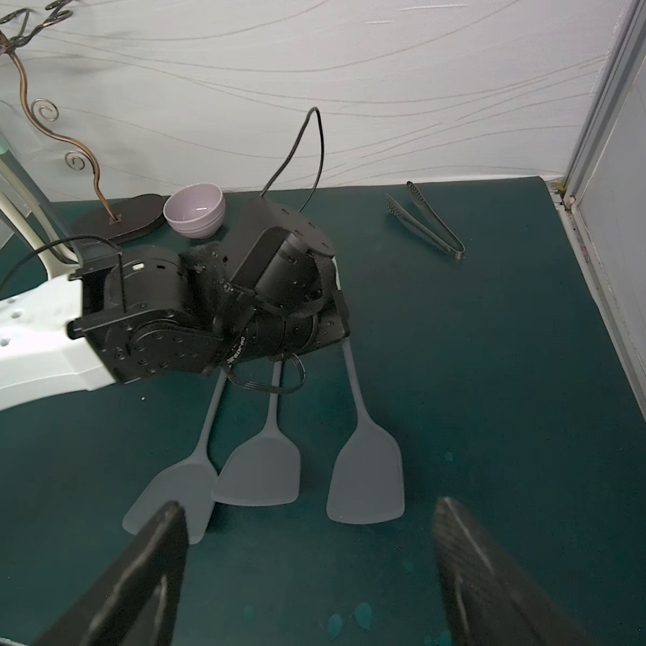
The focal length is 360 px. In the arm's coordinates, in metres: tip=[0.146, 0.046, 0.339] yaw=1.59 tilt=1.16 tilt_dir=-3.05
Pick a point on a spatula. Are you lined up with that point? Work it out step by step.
Spatula: at (258, 481)
Where the gripper would land if it went straight down: (360, 603)
Gap right in the image ≈ -0.101 m
Gap up in the image ≈ 0.098 m
Image right, in the arm's axes = (cos(yaw), sin(yaw)) = (cos(1.59), sin(1.59)) = (-0.019, 1.000)
Image up, in the arm's axes = (-sin(yaw), cos(yaw)) = (-1.000, -0.019)
Move = gap right · image right + gap up · image up = -0.101 · (-0.019, 1.000) + 0.098 · (-1.000, -0.019) = (-0.096, -0.103) m
Target = tip + move = (0.146, 0.046) + (-0.096, -0.103) = (0.050, -0.057) m
Length of the move = √((-0.096)² + (-0.103)²) = 0.141 m
Lined up (within 0.02 m)? 0.141 ≥ 0.02, so no
